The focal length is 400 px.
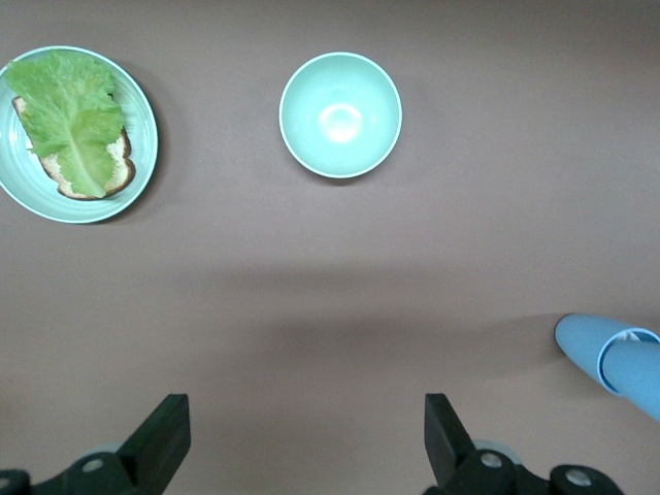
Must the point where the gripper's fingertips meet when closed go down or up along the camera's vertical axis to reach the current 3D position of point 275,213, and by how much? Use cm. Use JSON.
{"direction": "up", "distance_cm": 11.0}

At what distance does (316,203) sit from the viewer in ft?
1.641

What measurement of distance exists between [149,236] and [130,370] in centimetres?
18.0

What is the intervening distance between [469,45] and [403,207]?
21.0cm

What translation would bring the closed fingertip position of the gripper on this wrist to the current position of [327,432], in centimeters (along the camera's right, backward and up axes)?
(0.2, -37.5, -18.3)

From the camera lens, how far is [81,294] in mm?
506

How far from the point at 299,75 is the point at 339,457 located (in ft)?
1.603

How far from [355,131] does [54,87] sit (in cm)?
34.3

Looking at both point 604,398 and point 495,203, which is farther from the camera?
point 604,398

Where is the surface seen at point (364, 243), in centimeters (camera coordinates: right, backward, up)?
(4.0, -50.8, 1.0)

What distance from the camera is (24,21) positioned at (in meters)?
0.465

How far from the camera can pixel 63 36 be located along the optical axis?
0.468m

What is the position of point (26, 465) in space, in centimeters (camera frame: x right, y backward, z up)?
(-41.2, -53.3, -28.7)

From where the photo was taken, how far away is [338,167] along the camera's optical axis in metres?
0.469

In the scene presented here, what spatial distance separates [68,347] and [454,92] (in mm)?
587

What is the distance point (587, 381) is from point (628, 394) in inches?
5.99

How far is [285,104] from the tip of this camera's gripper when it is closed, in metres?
0.361

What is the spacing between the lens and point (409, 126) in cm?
49.1

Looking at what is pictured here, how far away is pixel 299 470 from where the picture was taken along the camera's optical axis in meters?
0.545

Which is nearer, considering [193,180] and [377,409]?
[193,180]

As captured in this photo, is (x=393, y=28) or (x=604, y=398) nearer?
(x=393, y=28)

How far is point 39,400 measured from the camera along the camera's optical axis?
523 millimetres

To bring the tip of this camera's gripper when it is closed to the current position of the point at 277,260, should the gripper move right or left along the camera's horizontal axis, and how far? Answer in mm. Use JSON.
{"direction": "left", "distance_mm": 60}

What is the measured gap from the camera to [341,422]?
1.765ft

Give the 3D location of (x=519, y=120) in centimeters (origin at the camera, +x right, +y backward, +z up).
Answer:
(23.1, -49.4, 16.4)
